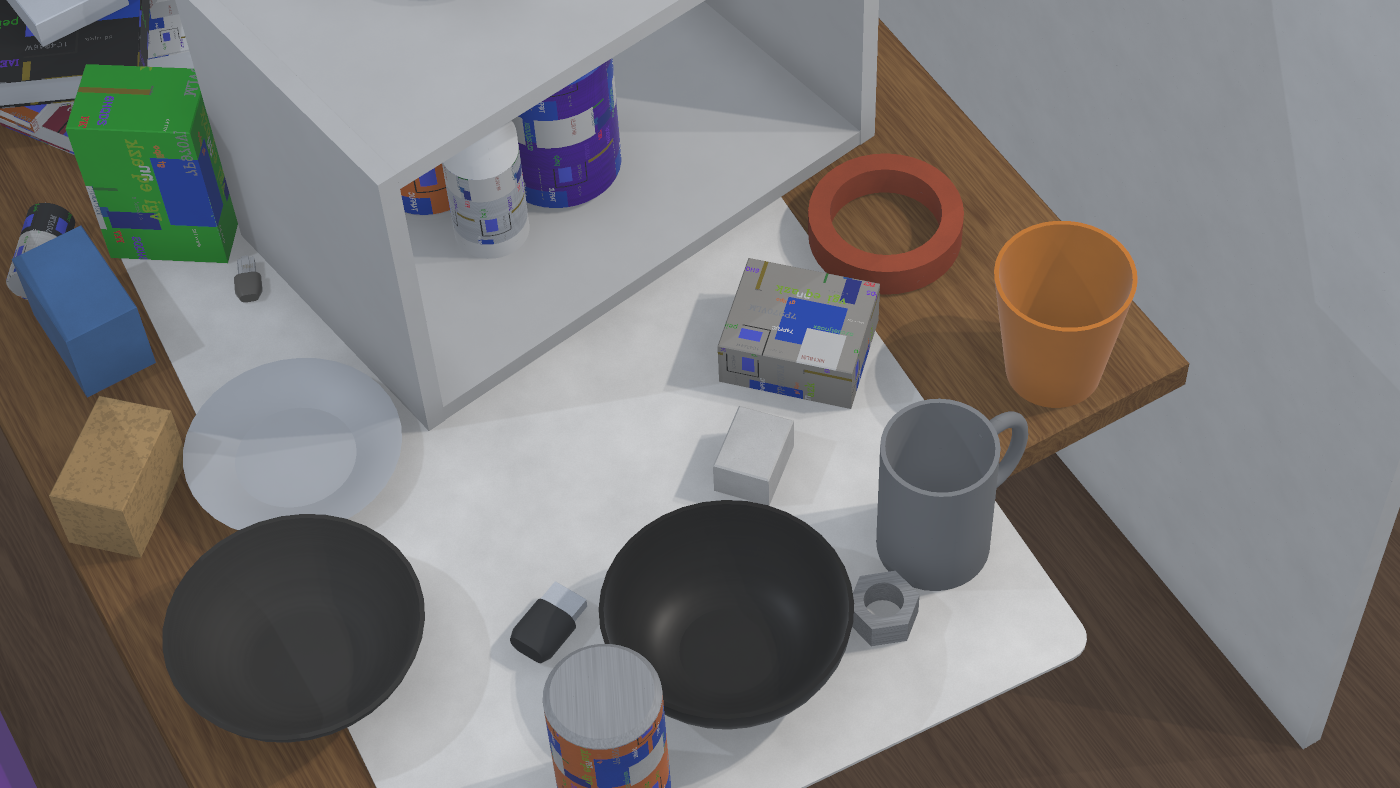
### So how far is pixel (x=310, y=292) from the bowl at (x=293, y=627)?
0.25 m

### Guess how far the bowl at (x=293, y=627) is from the lens.
1.55 m

### Quick check: how far is the box at (x=118, y=476) from pixel (x=432, y=94)?
0.32 m

